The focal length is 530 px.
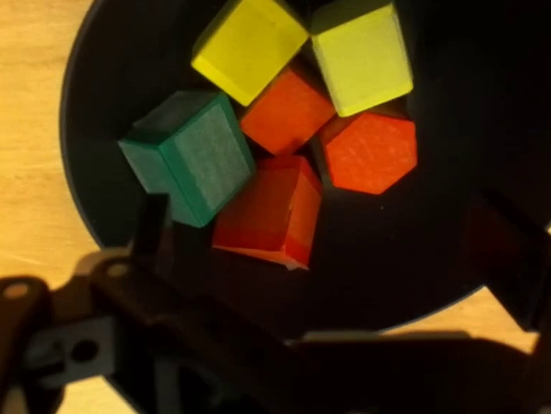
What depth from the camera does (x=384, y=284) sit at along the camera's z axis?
224 mm

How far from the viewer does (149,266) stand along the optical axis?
0.11 m

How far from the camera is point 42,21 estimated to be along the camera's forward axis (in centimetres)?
19.9

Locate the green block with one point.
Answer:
(203, 156)

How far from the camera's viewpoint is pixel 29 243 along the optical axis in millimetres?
251

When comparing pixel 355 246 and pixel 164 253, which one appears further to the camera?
pixel 355 246

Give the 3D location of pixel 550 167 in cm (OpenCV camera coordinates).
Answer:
(9.6, -1.4, 19.5)

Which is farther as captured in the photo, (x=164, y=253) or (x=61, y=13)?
(x=61, y=13)

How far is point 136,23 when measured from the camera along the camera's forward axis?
17.8cm

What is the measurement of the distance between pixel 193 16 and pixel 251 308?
0.379 feet

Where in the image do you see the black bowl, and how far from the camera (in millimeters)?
(510,89), 200 millimeters

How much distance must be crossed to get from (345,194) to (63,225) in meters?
0.13

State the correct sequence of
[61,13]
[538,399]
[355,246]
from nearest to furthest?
[538,399] → [61,13] → [355,246]

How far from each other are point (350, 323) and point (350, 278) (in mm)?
20

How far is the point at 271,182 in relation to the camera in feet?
0.72

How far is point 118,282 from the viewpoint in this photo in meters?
0.10

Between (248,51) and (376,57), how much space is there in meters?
0.04

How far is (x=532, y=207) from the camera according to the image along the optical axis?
20.1 cm

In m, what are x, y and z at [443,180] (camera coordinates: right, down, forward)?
(0.069, -0.011, 0.227)
